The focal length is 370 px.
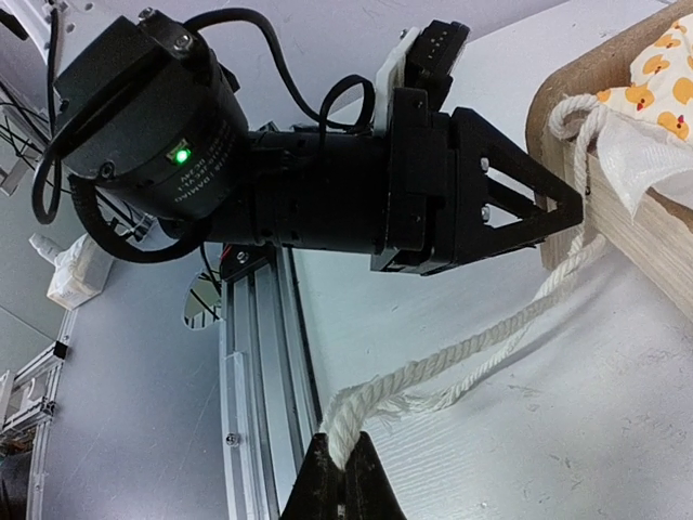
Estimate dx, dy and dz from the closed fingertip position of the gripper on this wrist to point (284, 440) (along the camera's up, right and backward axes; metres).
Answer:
(-0.087, -0.043, -0.169)

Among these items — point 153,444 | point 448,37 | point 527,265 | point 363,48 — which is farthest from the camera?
point 363,48

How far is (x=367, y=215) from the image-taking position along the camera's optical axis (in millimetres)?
152

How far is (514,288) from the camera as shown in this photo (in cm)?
25.3

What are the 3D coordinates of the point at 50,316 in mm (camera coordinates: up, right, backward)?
(-237, -1234, -1253)

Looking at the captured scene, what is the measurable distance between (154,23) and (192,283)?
1.319ft

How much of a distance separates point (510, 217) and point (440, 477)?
20.3 centimetres

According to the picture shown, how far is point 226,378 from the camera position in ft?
1.07

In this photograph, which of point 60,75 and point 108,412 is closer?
point 60,75

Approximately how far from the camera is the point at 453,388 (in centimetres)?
23.2

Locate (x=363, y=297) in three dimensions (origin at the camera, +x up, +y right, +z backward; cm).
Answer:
(-3.1, 2.1, -31.9)

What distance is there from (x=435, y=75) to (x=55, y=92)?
16.4cm

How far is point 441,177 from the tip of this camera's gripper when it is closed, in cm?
9.9

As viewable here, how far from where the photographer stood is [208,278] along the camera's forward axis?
43.8 cm

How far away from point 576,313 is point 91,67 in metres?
0.29

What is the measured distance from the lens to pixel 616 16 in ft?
1.23

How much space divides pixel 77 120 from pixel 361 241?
0.384 feet

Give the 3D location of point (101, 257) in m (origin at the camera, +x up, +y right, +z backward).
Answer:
(0.008, -0.445, -0.602)

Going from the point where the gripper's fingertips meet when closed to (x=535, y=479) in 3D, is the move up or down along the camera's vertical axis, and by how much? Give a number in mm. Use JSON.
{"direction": "down", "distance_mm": 77}

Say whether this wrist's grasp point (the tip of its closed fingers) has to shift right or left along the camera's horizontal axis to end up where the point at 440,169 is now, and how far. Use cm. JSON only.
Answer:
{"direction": "right", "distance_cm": 3.7}

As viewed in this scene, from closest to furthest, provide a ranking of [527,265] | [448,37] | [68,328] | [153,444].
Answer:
1. [448,37]
2. [527,265]
3. [153,444]
4. [68,328]

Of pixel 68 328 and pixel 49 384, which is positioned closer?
pixel 49 384

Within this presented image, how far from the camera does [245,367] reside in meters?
0.32

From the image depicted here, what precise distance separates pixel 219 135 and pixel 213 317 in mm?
322

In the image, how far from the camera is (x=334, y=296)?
1.104 feet

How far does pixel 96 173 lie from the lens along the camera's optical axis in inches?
3.25

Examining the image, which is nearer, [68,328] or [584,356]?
[584,356]
